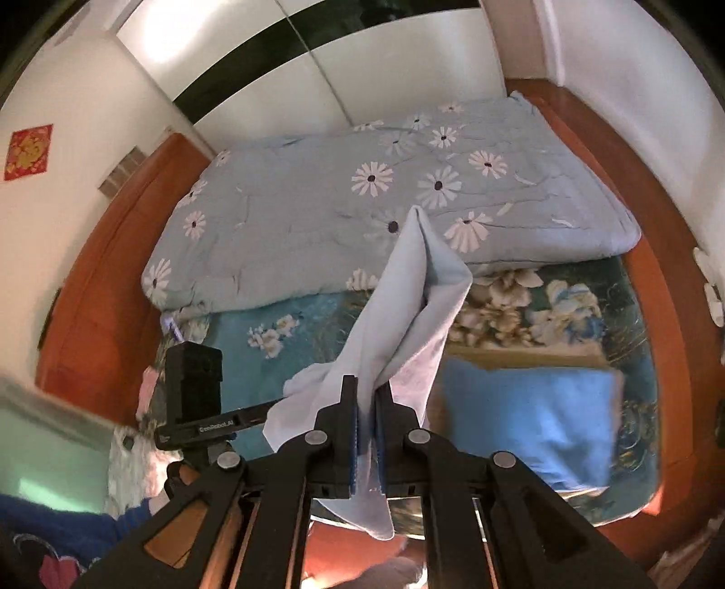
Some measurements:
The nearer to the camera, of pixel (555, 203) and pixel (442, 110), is pixel (555, 203).
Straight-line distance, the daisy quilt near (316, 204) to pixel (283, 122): 98.2 centimetres.
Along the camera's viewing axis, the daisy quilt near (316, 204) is 103.4 centimetres out.
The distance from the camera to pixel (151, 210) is 113.6 centimetres.
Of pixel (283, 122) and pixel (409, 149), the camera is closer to pixel (409, 149).
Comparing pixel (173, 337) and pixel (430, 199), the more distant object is pixel (173, 337).
